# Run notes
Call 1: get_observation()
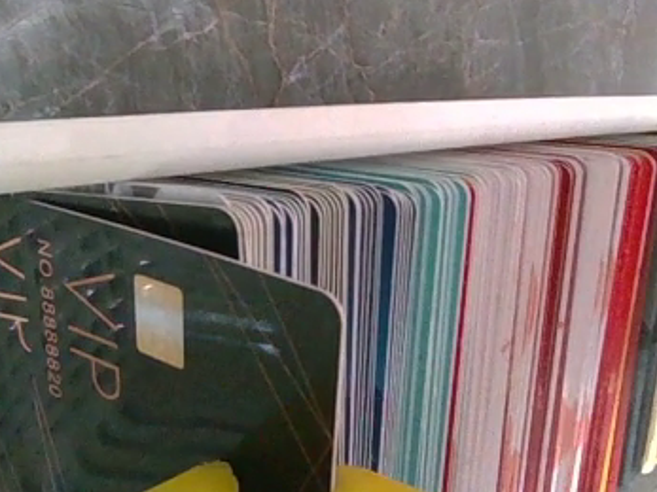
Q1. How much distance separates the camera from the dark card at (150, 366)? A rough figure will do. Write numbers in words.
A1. four inches

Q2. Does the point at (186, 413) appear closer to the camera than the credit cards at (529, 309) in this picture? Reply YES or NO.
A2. YES

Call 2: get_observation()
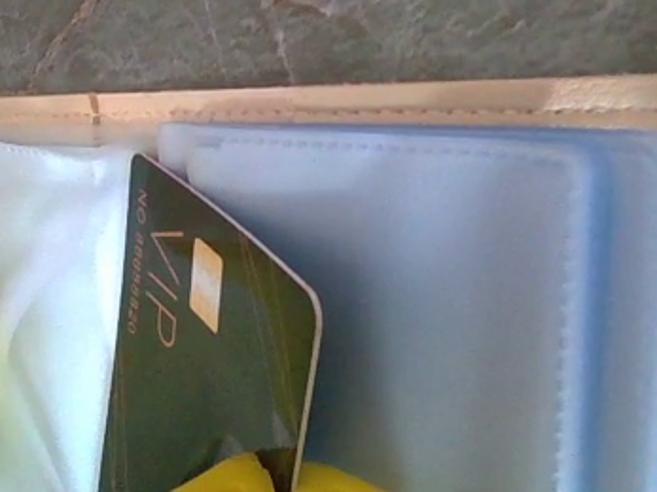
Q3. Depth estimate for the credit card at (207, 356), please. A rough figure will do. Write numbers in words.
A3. four inches

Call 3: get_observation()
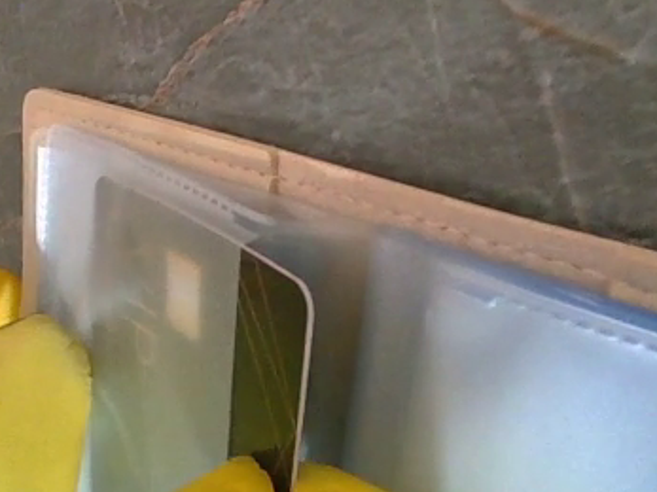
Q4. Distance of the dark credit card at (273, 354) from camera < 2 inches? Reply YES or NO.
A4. NO

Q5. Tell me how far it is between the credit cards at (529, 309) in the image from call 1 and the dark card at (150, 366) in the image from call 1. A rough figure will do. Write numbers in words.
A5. three inches

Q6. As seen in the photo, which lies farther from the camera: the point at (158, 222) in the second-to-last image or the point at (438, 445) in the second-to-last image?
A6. the point at (158, 222) in the second-to-last image

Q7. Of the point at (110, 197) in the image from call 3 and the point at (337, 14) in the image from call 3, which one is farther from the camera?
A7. the point at (110, 197) in the image from call 3

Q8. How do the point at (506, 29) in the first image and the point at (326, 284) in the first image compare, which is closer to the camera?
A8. the point at (326, 284) in the first image

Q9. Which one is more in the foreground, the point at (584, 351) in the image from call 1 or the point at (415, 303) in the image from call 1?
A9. the point at (415, 303) in the image from call 1

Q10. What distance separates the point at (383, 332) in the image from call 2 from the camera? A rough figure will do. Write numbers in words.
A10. four inches

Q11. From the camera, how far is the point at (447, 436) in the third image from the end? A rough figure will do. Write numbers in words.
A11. five inches

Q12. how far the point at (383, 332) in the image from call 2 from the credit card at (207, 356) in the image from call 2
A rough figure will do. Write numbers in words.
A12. one inch

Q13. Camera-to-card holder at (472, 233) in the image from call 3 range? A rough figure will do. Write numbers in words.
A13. three inches

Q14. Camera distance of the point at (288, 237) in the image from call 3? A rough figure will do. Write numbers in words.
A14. four inches

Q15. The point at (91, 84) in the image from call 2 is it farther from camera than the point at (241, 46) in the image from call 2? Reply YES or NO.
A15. YES

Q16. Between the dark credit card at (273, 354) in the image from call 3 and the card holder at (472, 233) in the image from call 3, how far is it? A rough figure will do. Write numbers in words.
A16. one inch

